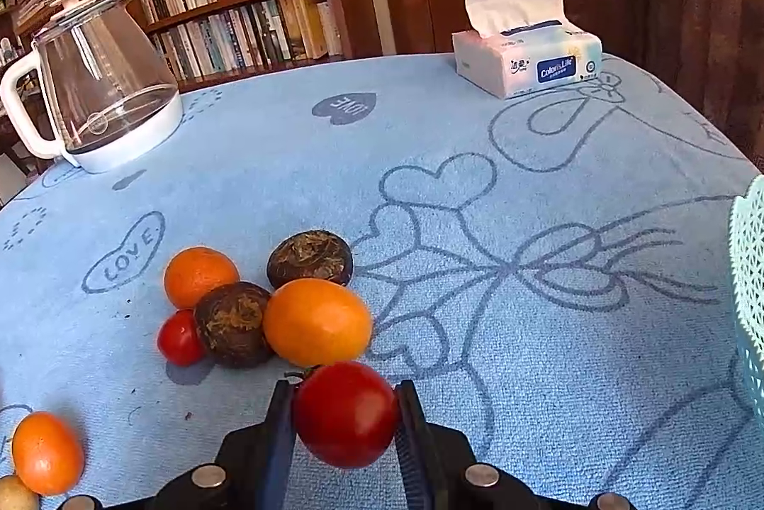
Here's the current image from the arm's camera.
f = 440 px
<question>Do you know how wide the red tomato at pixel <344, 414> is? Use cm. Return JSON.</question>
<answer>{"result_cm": 2.8}</answer>
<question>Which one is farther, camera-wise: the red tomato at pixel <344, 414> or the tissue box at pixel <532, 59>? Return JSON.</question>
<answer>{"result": "tissue box"}</answer>
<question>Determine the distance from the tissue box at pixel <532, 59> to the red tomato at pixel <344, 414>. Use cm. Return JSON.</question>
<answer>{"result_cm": 36.1}</answer>
